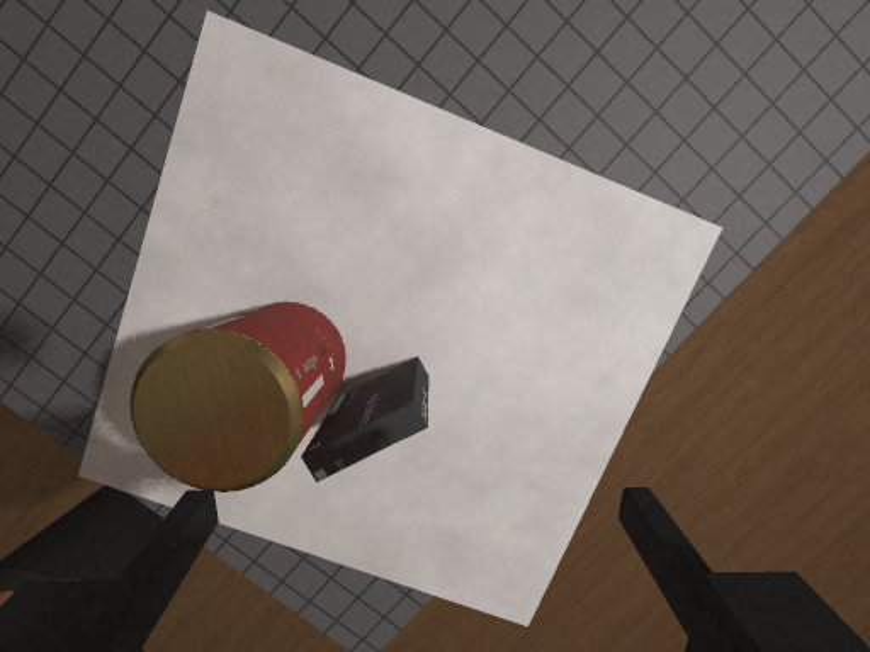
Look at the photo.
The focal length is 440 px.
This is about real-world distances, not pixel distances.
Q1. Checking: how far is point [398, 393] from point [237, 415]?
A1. about 8.0 cm

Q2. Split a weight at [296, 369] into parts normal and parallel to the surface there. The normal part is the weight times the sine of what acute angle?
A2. about 1°

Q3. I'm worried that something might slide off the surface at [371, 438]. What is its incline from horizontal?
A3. about 0°

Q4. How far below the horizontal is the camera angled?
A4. about 80°

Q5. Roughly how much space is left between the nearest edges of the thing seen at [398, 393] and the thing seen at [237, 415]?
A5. about 0.4 cm

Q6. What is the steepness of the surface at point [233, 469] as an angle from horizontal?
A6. about 0°

